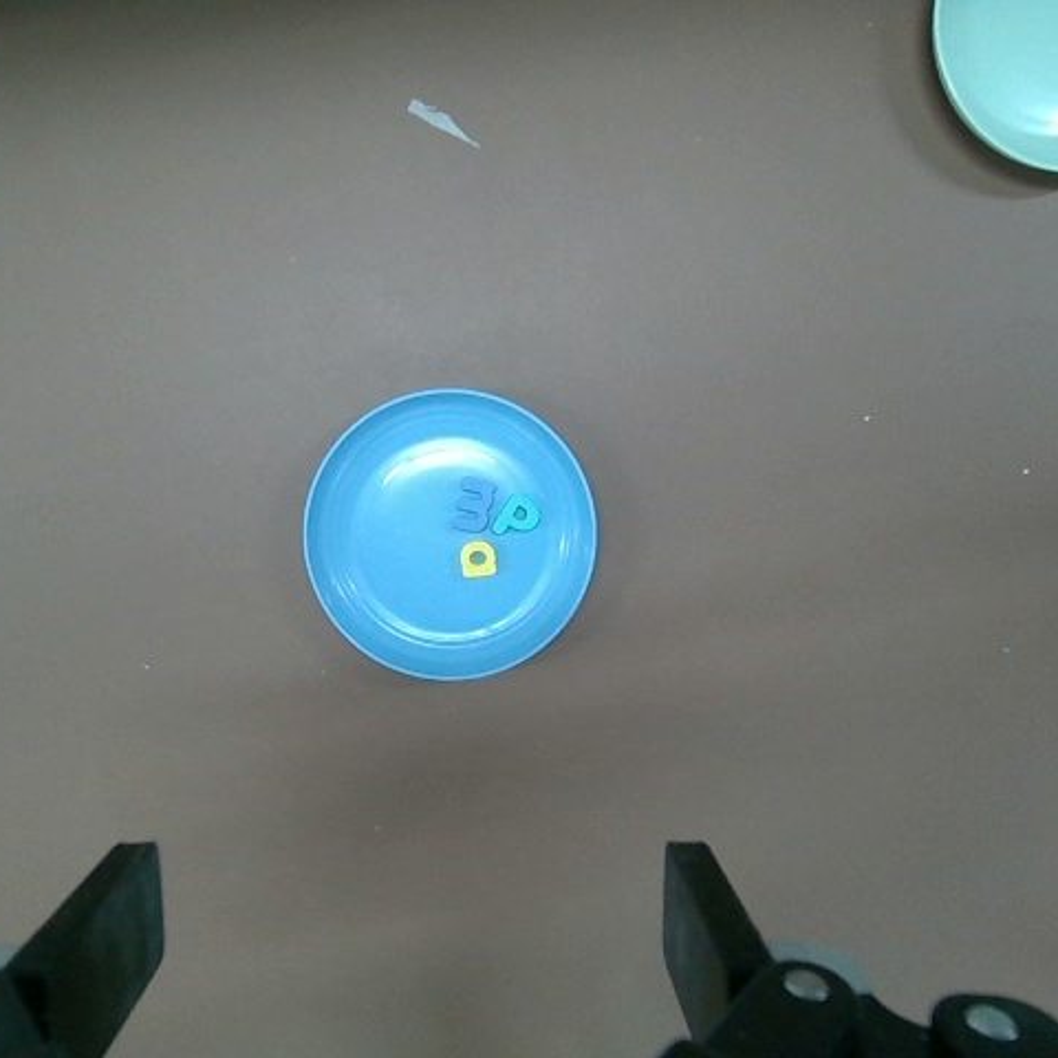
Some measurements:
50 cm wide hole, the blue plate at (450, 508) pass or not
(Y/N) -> Y
